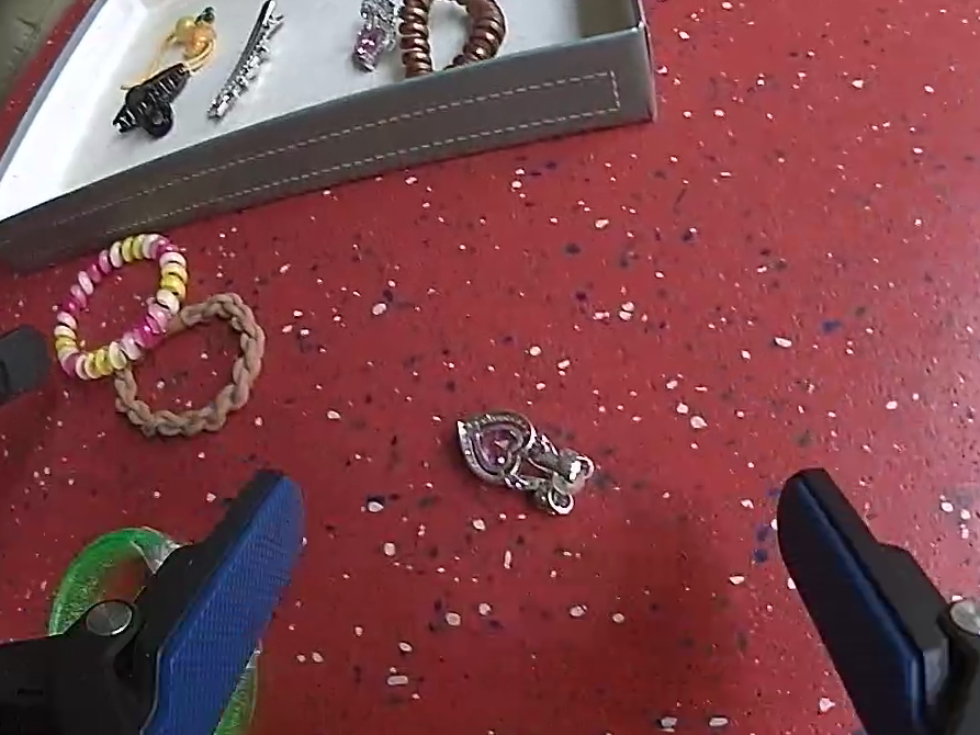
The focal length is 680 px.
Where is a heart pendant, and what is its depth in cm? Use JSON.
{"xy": [521, 449], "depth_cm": 15.3}
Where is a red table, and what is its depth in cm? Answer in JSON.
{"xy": [937, 164], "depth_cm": 17.2}
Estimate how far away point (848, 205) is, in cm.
17.2
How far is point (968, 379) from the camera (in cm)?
14.0
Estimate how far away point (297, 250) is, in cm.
20.9
